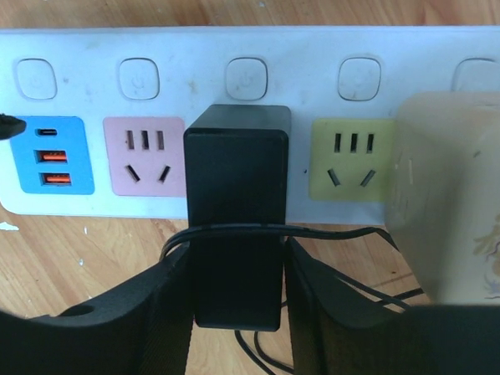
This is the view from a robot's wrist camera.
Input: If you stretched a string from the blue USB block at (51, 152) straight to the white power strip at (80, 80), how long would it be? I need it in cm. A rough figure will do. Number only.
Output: 4
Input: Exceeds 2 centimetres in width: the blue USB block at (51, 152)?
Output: yes
